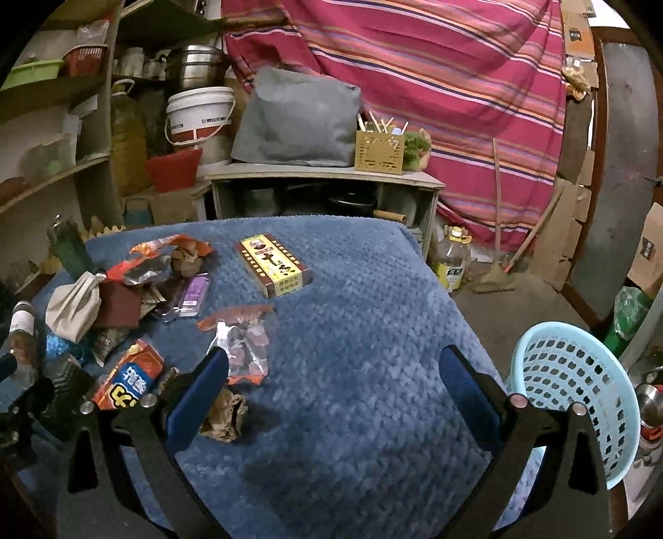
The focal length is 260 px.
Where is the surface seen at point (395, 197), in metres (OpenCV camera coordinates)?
(0.220, -0.260, 0.845)

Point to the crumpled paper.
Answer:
[223,419]

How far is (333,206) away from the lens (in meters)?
0.82

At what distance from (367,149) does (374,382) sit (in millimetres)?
706

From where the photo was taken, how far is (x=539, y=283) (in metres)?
1.25

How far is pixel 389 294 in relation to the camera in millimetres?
291

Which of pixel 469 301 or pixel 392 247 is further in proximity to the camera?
pixel 469 301

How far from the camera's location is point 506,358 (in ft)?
2.61

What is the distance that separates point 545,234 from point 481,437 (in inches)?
68.47

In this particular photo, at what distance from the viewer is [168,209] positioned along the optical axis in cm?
64.7

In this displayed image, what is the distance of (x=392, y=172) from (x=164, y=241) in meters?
0.68

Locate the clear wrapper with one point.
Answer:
(245,339)

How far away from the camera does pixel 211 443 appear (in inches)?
5.38

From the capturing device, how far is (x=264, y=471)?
125 millimetres

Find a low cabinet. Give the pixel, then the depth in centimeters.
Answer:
(323, 174), 72.0 centimeters

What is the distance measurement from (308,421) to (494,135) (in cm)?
143.9

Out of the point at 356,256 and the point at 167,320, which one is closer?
the point at 167,320

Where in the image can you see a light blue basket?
(576,398)

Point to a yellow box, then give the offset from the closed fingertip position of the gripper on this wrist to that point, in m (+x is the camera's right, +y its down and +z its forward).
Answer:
(273, 263), offset (-0.075, -0.048, 0.183)

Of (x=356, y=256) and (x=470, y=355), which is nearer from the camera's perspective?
(x=470, y=355)

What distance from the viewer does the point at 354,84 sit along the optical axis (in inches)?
34.23

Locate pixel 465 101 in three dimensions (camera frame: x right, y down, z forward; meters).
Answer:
(0.621, -0.798, 0.875)
